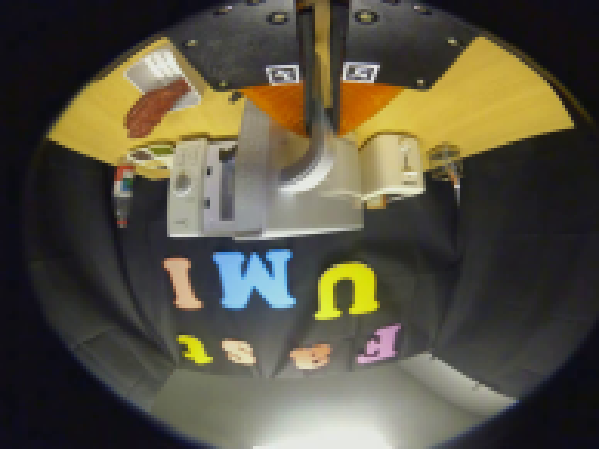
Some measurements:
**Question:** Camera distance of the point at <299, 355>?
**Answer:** Around 35.6 inches.

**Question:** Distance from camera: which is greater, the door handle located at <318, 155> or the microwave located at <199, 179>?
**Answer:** The microwave is further.

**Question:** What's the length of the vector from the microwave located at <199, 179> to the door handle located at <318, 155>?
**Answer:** Looks like 13.5 inches.

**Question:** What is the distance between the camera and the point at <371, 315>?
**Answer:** Approximately 35.8 inches.

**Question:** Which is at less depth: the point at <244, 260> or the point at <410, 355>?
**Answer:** The point at <244, 260> is nearer the lens.

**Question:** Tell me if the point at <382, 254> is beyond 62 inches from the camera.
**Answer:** nope

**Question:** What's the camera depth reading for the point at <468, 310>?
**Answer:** Roughly 28.6 inches from the viewpoint.

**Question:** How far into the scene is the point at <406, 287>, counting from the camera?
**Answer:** That's 35.3 inches.

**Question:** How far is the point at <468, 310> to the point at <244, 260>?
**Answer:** It's about 47.2 inches.

